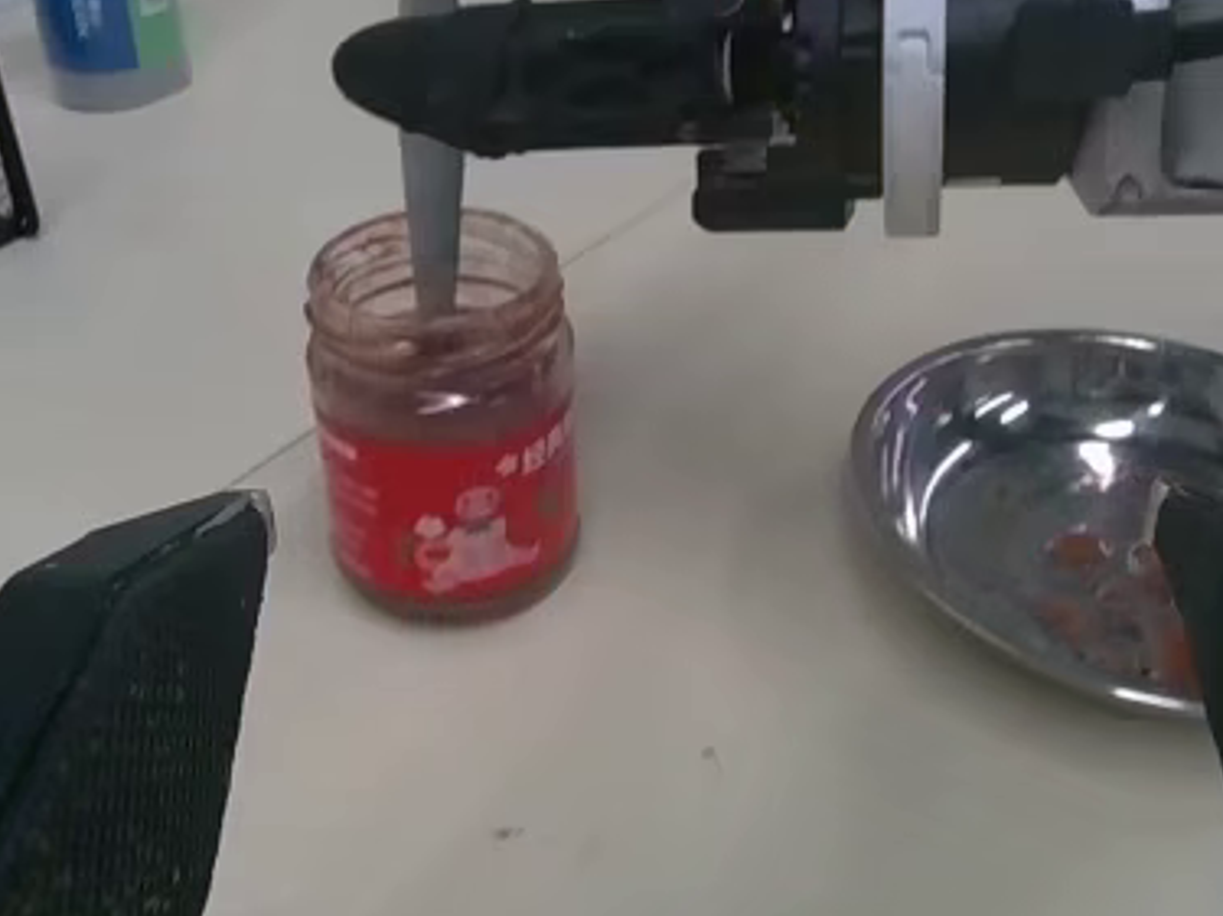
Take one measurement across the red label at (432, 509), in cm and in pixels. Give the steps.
Real size ≈ 5.2 cm
Endpoints: (335, 516), (576, 500)
Size in the image = √((576 - 335)² + (516 - 500)²) = 242 px
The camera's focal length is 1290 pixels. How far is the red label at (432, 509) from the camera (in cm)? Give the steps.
Distance from the camera = focal length · real size / size in the image = 1290 · 5.2 / 242 = 27.7 cm
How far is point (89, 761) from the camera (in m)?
0.07
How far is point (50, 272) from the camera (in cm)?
41.9
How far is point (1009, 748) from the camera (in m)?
0.26
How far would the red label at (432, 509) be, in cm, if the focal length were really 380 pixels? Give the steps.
Distance from the camera = focal length · real size / size in the image = 380 · 5.2 / 242 = 8.2 cm
